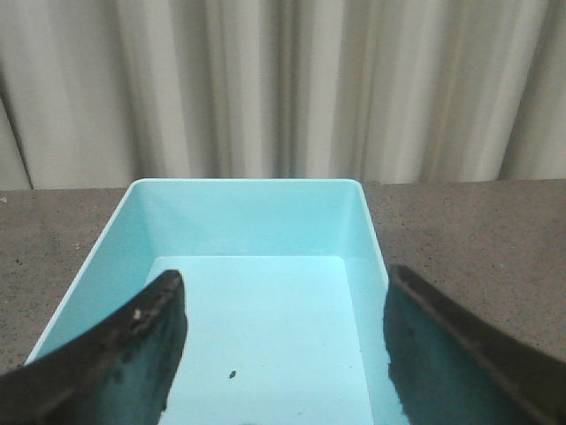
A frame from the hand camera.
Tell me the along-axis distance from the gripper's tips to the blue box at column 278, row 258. The blue box at column 278, row 258: 0.356 meters.
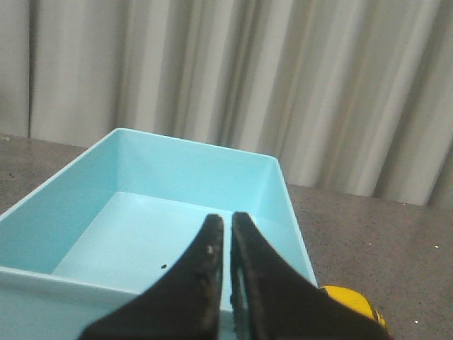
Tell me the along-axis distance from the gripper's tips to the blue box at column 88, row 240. The blue box at column 88, row 240: 0.258 meters.
